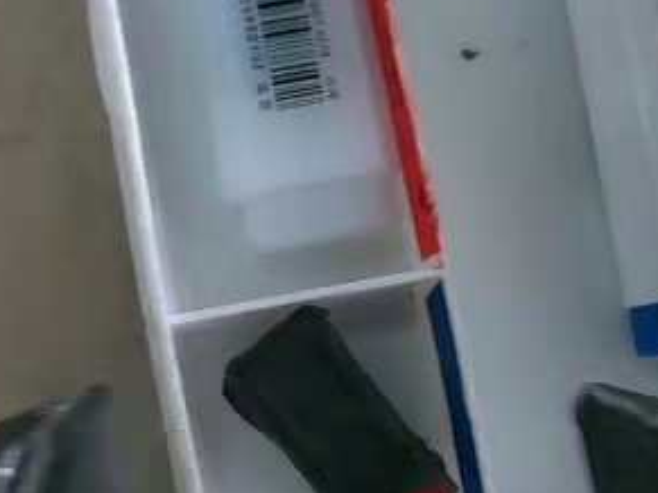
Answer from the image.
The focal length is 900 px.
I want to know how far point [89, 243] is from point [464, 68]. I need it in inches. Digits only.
2.4
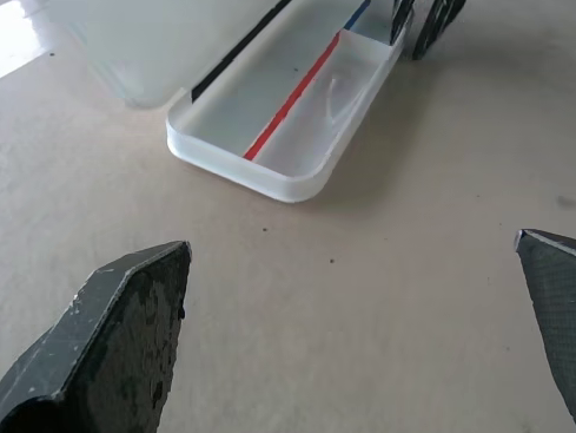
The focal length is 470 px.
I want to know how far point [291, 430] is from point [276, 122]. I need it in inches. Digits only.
6.1
